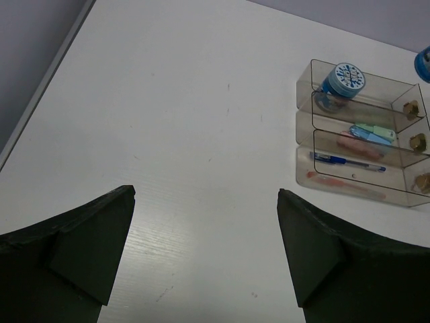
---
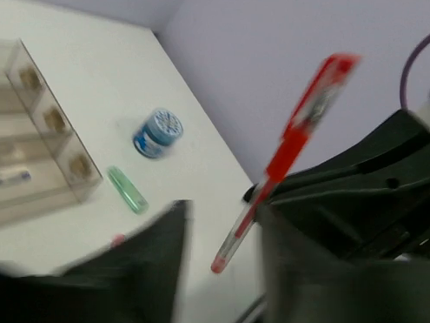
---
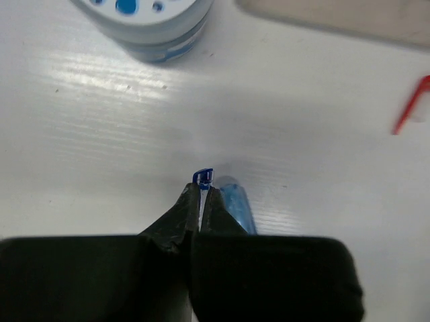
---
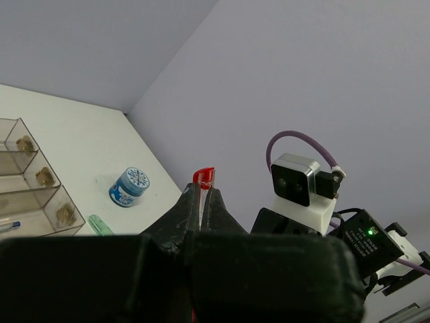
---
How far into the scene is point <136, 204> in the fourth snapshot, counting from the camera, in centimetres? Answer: 64.0 cm
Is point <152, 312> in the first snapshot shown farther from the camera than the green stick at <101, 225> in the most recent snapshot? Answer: no
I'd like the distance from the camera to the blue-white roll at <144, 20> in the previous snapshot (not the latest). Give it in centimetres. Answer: 9.4 cm
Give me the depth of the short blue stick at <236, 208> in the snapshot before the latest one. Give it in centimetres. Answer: 17.7 cm
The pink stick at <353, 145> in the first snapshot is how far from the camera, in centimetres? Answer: 45.4 cm
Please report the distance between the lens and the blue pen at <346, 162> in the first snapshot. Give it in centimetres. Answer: 48.2 cm
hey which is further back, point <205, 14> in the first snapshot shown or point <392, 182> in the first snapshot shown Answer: point <205, 14> in the first snapshot shown
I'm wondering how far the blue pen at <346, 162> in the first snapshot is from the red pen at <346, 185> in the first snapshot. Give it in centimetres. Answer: 6.3 cm
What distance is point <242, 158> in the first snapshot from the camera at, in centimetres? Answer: 44.9 cm
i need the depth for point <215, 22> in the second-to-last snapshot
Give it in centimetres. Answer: 16.1 cm
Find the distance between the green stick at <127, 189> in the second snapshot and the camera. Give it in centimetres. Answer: 54.3 cm
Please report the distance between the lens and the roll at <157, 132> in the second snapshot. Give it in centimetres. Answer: 59.6 cm
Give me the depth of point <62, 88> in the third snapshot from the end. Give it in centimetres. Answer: 59.6 cm
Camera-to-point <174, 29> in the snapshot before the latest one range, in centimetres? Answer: 10.3 cm
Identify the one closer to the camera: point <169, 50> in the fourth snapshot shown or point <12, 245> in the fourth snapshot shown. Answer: point <12, 245> in the fourth snapshot shown
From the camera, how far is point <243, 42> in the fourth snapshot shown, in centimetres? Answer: 79.6 cm
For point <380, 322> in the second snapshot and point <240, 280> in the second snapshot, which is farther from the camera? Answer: point <240, 280> in the second snapshot
